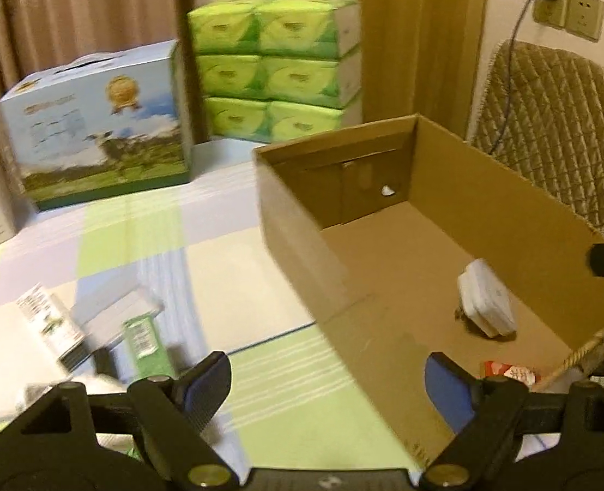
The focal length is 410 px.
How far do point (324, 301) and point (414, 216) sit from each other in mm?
235

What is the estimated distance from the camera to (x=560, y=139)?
0.67m

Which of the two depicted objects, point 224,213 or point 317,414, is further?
point 224,213

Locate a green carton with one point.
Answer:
(147, 345)

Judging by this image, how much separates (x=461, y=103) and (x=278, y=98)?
0.55 meters

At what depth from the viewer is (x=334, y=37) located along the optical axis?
514 millimetres

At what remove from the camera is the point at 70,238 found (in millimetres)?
515

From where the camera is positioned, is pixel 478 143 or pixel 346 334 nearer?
pixel 346 334

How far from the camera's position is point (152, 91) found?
0.50 meters

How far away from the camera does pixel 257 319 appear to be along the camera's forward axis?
40.2 cm

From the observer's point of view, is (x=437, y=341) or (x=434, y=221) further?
(x=434, y=221)

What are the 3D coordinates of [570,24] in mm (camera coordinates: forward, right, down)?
(593, 524, -450)

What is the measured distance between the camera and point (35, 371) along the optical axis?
0.35 meters

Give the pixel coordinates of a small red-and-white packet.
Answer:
[509, 372]

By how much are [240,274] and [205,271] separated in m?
0.04

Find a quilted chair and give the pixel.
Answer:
[569,131]

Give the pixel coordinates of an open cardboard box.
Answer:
(297,251)

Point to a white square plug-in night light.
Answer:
(486, 297)

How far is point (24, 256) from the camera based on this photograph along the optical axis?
0.49 meters

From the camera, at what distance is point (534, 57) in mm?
666

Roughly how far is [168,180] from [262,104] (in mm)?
197

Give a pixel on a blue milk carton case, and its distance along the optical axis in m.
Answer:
(101, 125), 0.515 m

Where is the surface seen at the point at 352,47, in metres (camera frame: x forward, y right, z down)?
(0.564, 0.072, -0.302)
